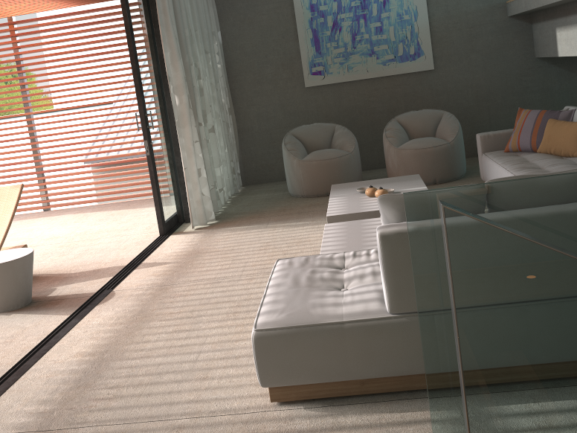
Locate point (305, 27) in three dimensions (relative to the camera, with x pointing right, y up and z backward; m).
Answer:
(0.22, 2.51, -8.53)

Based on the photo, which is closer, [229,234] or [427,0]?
[229,234]

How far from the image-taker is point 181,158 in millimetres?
6668

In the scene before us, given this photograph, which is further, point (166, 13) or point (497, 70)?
point (497, 70)

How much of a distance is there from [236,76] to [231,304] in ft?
16.5

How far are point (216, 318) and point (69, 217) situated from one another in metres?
5.19

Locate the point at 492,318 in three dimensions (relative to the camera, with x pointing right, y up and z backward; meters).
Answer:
(0.73, -0.36, -2.39)

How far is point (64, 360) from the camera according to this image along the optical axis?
3.91m

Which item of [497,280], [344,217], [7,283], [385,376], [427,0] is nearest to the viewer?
[497,280]

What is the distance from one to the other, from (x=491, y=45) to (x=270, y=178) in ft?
11.3

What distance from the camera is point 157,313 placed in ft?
14.7

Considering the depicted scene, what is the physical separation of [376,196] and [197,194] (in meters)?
2.01

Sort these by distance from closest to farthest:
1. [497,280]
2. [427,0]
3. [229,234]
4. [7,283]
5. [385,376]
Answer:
[497,280], [385,376], [7,283], [229,234], [427,0]

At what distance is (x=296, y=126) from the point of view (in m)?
8.88

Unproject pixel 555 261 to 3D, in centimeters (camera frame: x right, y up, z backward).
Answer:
(93, -16, -232)

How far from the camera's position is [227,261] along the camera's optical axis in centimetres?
547

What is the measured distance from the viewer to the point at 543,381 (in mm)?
2422

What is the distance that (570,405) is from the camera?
2433 mm

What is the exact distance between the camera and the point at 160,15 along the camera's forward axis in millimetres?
6389

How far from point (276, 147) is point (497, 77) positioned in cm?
309

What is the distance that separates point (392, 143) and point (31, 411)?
5.16 m

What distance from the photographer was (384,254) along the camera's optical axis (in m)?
2.79

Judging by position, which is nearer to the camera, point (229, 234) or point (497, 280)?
point (497, 280)
